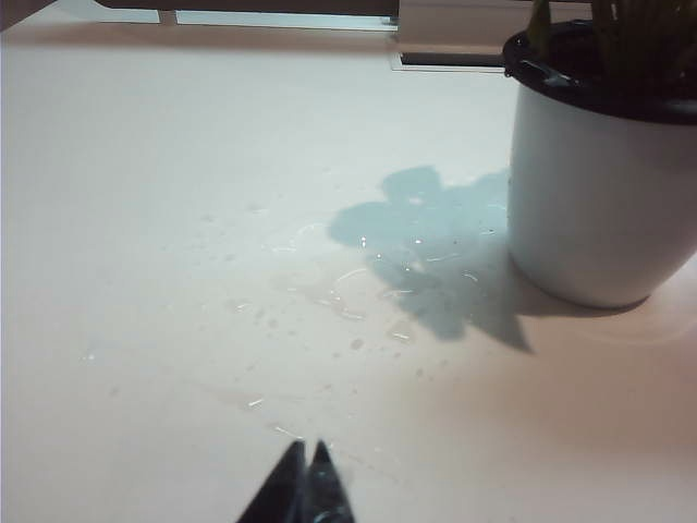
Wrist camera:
The potted plant sits on which side of the fingers, left or right?
=> right
What's the approach distance from the fingertips to the potted plant in millimeters?
=> approximately 156 millimeters
